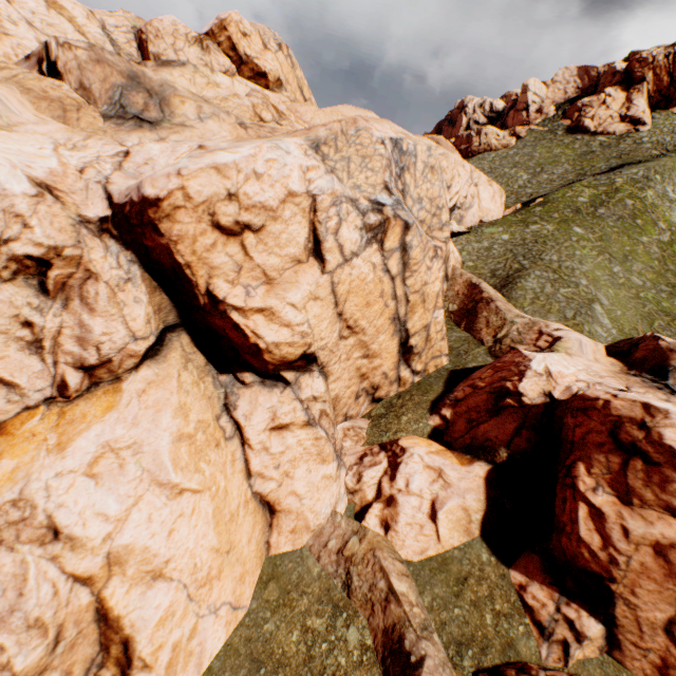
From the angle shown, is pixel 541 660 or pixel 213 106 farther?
pixel 213 106

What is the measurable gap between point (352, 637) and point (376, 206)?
1730 cm

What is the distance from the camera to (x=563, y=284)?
1112 inches

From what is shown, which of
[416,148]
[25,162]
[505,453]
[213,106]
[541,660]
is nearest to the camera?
[541,660]

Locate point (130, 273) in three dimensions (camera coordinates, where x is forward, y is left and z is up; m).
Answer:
(13.27, 8.15, 2.55)

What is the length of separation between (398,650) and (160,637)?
25.3ft

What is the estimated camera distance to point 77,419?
40.0 feet

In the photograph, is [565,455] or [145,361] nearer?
[145,361]

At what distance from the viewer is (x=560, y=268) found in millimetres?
29672

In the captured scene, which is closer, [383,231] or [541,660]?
[541,660]

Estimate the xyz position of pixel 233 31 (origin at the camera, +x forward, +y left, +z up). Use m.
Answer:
(30.73, 9.46, 27.90)

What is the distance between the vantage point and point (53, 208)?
40.5 ft

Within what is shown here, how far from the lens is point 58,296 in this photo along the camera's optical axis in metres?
12.1

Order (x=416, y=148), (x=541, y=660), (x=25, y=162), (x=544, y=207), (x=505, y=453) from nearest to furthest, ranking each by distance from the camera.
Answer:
(x=541, y=660) < (x=25, y=162) < (x=505, y=453) < (x=416, y=148) < (x=544, y=207)

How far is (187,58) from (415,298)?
28.5 m

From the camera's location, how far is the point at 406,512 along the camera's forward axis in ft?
48.9

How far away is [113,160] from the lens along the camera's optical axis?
50.9 feet

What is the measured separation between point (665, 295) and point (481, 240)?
16.3 metres

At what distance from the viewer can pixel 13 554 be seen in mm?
9727

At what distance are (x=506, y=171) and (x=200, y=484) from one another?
2680 inches

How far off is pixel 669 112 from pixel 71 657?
97010 millimetres

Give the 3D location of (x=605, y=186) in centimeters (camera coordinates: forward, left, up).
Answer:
(4044, -3203, 1813)

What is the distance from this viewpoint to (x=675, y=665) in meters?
10.4
